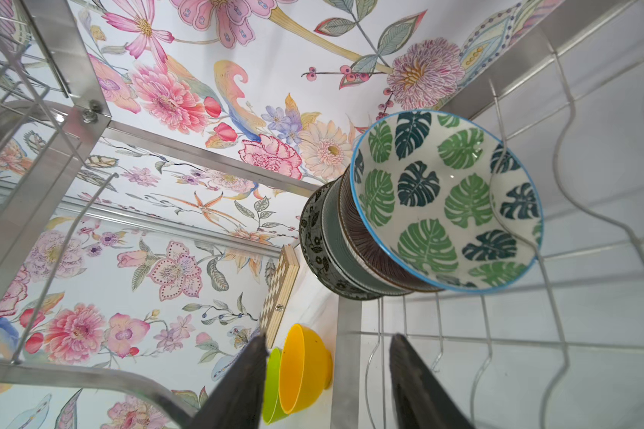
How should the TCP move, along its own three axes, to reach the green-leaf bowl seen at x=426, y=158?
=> 8.6 centimetres right, 2.7 centimetres up, 14.0 centimetres forward.
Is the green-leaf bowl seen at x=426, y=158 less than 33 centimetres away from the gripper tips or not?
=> Yes.
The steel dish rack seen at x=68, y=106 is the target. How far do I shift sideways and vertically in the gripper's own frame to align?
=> 23.3 centimetres left, 5.9 centimetres up.
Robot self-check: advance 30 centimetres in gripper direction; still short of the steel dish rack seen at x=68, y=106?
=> No.
